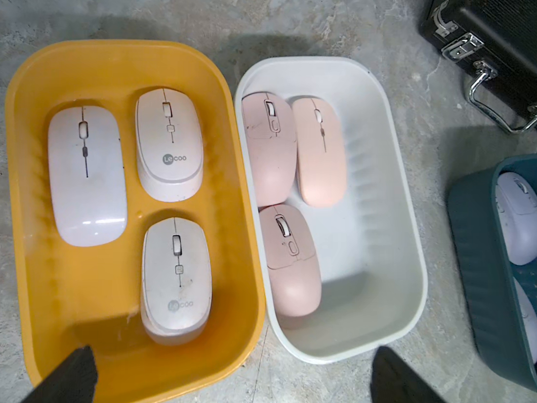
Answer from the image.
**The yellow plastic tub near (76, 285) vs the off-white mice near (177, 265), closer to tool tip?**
The off-white mice

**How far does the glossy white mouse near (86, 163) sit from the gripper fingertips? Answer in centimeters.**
22.2cm

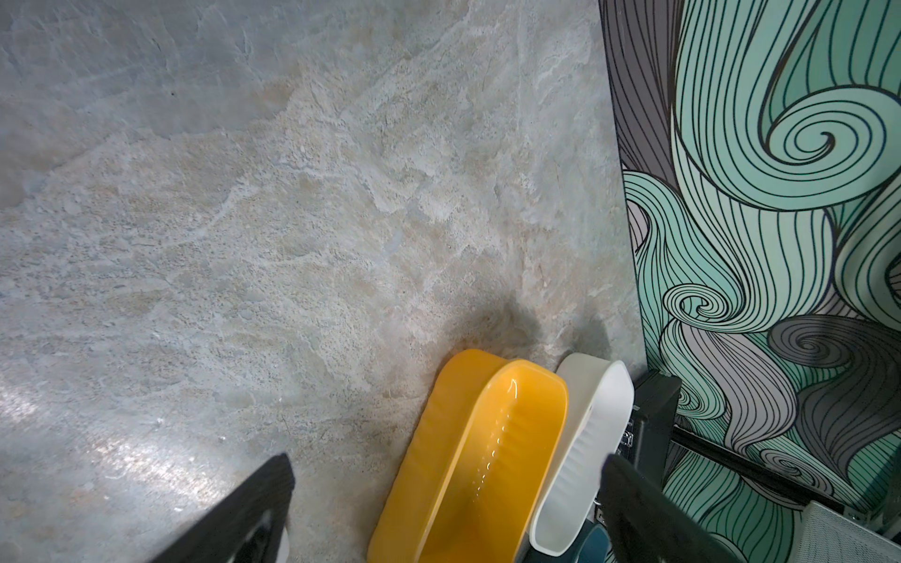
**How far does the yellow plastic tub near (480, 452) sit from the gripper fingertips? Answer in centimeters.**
31.1cm

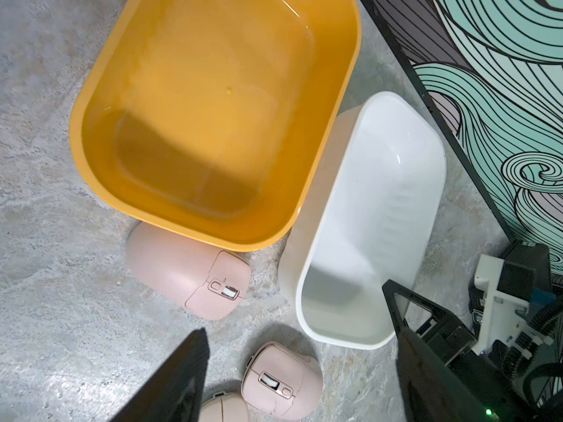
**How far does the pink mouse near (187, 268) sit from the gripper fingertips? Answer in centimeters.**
15.3cm

